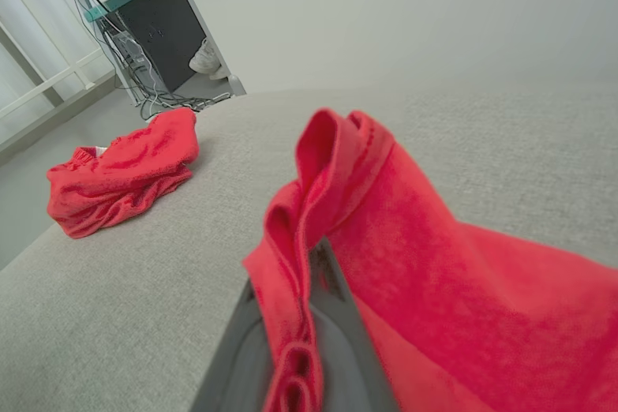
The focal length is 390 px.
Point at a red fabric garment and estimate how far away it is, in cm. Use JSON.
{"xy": [108, 187], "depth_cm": 34.8}
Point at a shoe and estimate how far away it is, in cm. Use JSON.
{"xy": [203, 62], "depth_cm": 180.6}
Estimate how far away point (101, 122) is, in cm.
233.9
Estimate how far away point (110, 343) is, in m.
0.24
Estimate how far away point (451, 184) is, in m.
0.23
